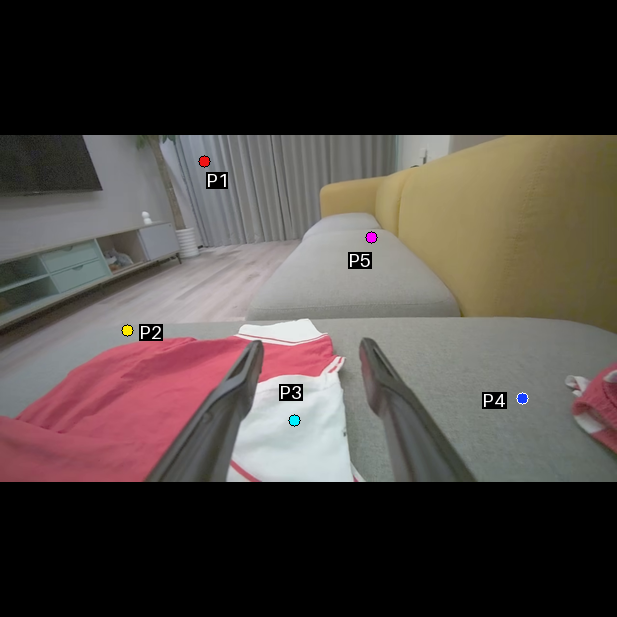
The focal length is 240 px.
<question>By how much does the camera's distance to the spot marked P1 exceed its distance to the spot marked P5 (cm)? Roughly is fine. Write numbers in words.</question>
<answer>two hundred six centimetres</answer>
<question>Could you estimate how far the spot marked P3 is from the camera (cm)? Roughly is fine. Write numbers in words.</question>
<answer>twenty-one centimetres</answer>
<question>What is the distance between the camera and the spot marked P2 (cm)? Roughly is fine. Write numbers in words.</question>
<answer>fifty-one centimetres</answer>
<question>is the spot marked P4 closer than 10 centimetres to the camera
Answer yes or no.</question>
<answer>no</answer>
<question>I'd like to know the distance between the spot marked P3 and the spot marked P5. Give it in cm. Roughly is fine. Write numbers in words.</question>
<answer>one hundred sixteen centimetres</answer>
